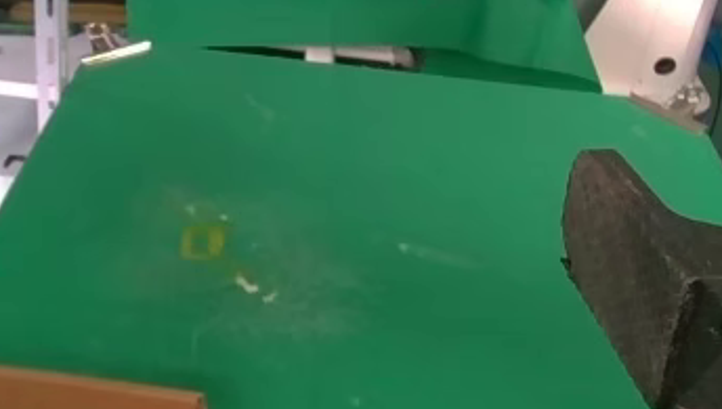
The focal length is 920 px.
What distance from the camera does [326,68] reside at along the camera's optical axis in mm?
925

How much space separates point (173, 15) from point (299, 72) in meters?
0.568

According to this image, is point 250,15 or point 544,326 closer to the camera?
point 544,326

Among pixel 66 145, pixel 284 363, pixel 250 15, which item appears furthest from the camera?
pixel 250 15

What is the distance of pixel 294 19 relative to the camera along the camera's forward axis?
1422mm

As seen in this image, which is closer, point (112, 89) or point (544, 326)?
point (544, 326)

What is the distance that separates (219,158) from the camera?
0.776 meters

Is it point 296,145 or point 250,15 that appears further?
point 250,15

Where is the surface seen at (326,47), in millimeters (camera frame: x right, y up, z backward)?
(-59, 251, -1451)

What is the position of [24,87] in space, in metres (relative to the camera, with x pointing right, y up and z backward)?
(-0.640, 0.221, -1.652)

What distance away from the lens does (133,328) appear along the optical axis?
609mm

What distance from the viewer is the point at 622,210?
0.141 meters

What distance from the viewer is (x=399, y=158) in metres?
0.817

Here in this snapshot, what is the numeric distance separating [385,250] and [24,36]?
4.450 ft

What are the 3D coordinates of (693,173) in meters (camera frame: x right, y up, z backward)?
(0.288, 0.031, -0.864)

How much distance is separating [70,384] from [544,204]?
439 mm

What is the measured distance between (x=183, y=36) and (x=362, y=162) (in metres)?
0.714

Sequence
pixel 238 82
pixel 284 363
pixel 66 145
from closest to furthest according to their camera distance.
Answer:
pixel 284 363 → pixel 66 145 → pixel 238 82

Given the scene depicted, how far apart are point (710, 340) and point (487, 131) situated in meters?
0.756

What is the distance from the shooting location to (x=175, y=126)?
0.801 m

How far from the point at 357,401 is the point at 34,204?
0.966 feet

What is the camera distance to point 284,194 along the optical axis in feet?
2.467

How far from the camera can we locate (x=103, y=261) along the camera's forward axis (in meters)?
0.655
